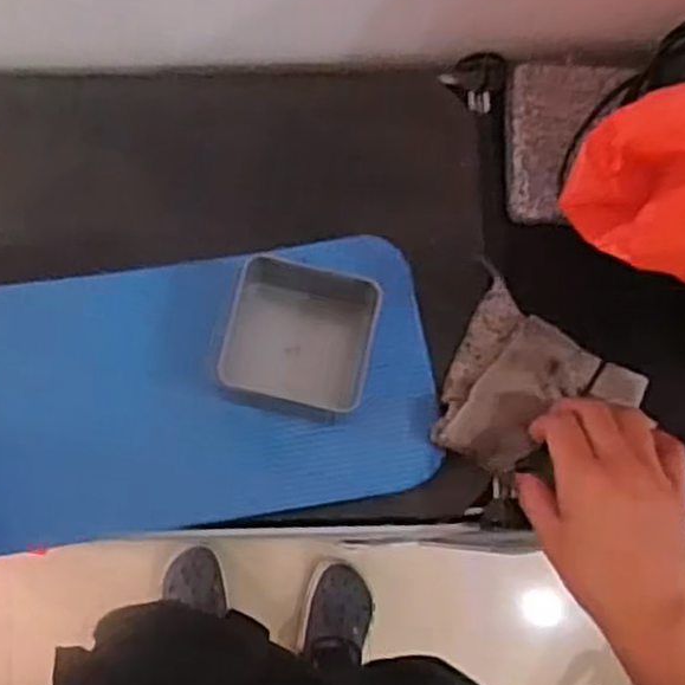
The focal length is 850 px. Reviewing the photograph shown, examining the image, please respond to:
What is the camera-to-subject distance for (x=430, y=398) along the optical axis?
1.817 ft

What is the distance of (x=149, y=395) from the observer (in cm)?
53.6

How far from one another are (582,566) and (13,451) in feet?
1.12

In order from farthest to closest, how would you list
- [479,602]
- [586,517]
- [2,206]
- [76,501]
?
[479,602] > [2,206] > [76,501] > [586,517]

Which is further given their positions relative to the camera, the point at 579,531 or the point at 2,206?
the point at 2,206

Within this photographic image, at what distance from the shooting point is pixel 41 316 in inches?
20.48

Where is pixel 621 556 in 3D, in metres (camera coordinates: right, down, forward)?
(0.145, 0.113, 0.457)

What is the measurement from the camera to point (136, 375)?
53.5 centimetres

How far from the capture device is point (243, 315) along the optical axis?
0.55m

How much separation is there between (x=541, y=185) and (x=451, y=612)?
0.92m

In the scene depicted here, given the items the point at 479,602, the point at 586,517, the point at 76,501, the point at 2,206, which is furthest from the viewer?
the point at 479,602

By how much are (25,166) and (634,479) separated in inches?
17.41

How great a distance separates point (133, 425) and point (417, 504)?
0.624ft

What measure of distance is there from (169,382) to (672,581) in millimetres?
311

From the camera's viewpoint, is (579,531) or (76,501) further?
(76,501)

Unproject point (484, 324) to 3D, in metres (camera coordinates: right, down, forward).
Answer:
(0.091, -0.011, 0.569)

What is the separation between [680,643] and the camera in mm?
443

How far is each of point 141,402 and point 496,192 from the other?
0.28 m

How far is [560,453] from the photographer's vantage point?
0.50 meters

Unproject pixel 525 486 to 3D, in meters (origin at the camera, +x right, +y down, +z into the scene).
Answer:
(0.109, 0.087, 0.519)

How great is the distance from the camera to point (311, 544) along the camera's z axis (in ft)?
4.98

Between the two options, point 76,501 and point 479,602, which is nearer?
point 76,501

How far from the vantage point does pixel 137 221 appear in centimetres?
61.3
